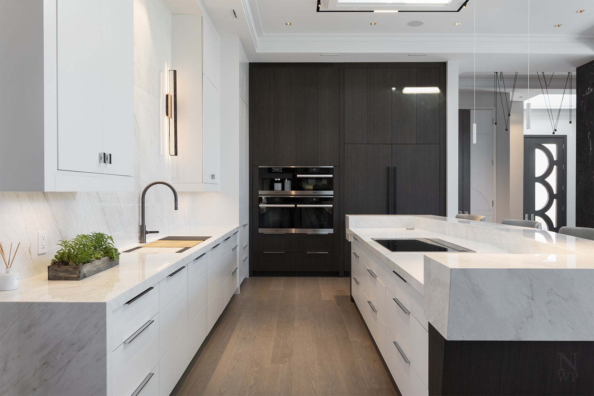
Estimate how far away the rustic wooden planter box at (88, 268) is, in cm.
156.3
